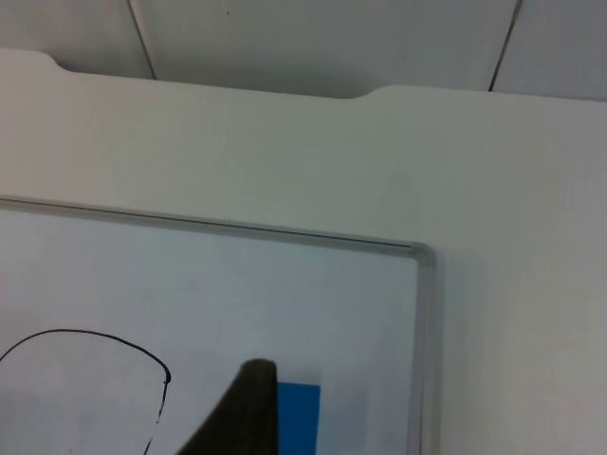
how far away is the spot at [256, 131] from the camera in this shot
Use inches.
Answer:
It's roughly 24.9 inches from the lens.
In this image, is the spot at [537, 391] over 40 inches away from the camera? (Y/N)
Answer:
N
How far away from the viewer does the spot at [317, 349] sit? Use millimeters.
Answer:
The camera is 497 millimeters from the spot at [317, 349].
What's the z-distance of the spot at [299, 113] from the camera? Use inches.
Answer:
Estimated at 25.4 inches.
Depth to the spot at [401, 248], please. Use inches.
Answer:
Roughly 21.4 inches.
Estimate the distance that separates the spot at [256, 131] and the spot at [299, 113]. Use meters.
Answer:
I get 0.053 meters.
